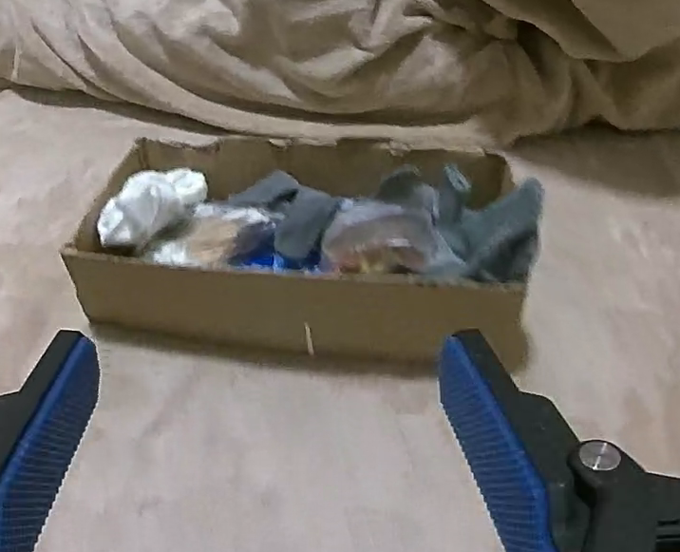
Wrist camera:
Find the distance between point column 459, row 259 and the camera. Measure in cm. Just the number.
30.9
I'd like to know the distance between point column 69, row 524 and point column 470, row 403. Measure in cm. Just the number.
24.5
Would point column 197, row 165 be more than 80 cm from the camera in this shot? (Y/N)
N
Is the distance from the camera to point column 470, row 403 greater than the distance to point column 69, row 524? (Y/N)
N
